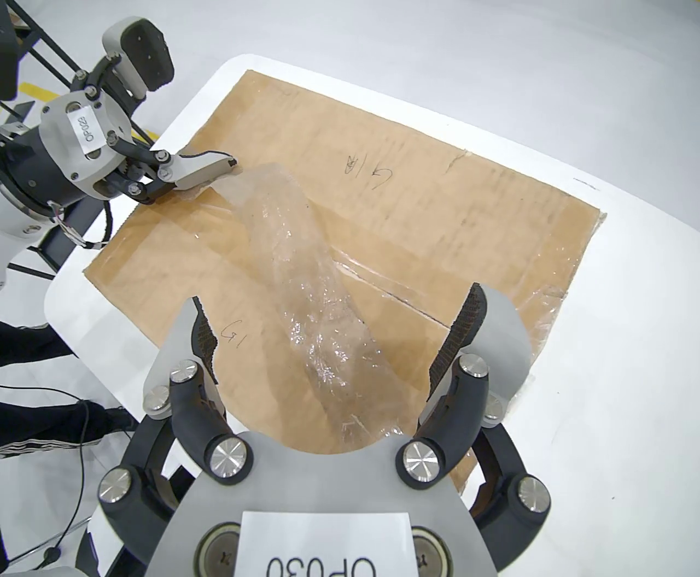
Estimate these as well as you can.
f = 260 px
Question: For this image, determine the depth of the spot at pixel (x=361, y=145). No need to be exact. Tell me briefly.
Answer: 8 in.

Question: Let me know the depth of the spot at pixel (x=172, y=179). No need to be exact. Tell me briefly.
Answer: Roughly 8 in from the viewpoint.

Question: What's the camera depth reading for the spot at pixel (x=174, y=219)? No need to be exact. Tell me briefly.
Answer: 8 in.

